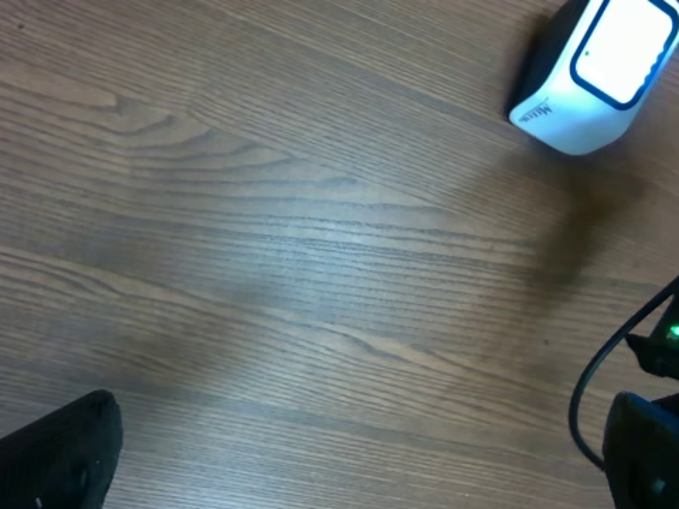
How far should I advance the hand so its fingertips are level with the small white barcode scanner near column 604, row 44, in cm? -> Still 33.1 cm.
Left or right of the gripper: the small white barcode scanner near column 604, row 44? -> The small white barcode scanner near column 604, row 44? right.
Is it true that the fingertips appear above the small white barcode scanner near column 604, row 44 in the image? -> No.
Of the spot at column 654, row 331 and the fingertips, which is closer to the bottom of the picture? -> The fingertips are closer to the bottom edge than the spot at column 654, row 331.
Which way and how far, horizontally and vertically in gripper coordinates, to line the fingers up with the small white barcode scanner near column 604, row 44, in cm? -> Go 19.7 cm to the right and 6.4 cm up.
